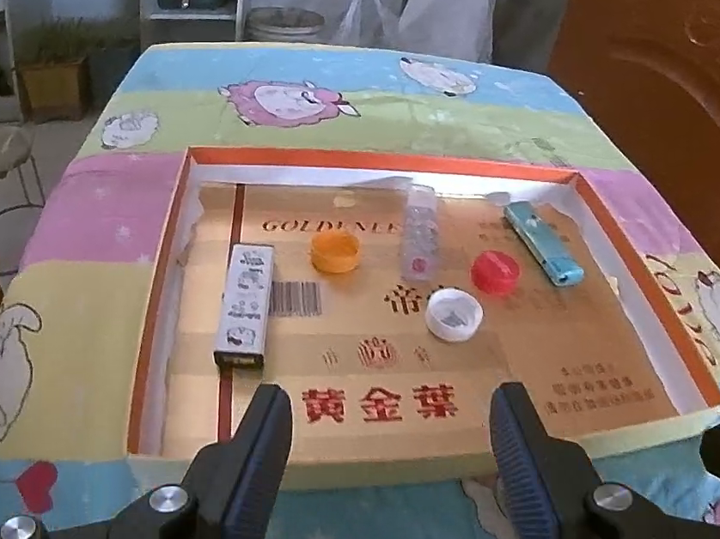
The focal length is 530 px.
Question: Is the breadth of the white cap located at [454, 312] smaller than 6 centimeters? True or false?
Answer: true

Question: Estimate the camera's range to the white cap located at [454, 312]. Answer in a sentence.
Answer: Looking through the camera, the white cap located at [454, 312] is about 28.7 centimeters away.

